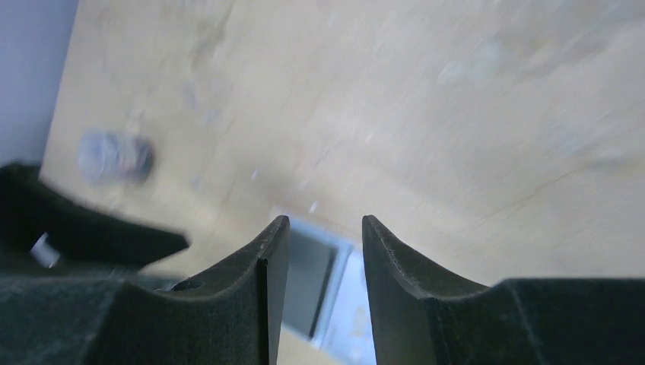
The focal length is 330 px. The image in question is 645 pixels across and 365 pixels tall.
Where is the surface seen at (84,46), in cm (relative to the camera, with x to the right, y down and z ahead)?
(-34.5, -20.1, 46.1)

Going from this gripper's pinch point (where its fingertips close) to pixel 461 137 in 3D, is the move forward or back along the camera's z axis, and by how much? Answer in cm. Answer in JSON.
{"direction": "forward", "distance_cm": 7.5}

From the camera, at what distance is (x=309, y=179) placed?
0.28 m

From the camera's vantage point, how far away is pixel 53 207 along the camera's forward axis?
0.21m

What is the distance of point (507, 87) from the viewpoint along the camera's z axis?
211mm

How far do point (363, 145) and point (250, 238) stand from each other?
14.3 cm

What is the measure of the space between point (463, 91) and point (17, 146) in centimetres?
67.4

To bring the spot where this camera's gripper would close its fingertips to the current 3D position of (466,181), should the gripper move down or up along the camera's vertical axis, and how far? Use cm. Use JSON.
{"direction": "up", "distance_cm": 2.0}

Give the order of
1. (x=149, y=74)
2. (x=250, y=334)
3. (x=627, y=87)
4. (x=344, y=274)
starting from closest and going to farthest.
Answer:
(x=250, y=334)
(x=627, y=87)
(x=344, y=274)
(x=149, y=74)

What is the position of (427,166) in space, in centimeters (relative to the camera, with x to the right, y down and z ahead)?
(7.1, -1.5, 23.6)

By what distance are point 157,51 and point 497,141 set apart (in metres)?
0.37

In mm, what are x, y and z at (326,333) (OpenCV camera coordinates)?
(-2, 119, 271)

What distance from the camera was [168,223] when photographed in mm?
377

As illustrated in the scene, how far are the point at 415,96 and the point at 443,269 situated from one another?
17.8cm

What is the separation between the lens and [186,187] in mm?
361

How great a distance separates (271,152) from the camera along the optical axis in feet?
0.99

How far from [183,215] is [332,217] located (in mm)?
187

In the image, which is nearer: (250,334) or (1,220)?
(250,334)

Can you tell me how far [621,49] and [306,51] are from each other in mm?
213

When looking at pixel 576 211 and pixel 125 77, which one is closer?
pixel 576 211

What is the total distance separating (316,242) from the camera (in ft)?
0.90

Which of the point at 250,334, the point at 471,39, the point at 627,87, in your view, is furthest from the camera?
the point at 471,39

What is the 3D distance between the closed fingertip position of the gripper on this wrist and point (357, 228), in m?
0.12

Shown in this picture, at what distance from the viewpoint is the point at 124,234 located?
23.2 centimetres

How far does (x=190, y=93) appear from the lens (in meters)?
0.35

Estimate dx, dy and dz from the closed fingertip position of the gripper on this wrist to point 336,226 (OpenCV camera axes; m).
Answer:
(0.008, 0.016, 0.122)

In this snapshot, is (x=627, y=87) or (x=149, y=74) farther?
(x=149, y=74)
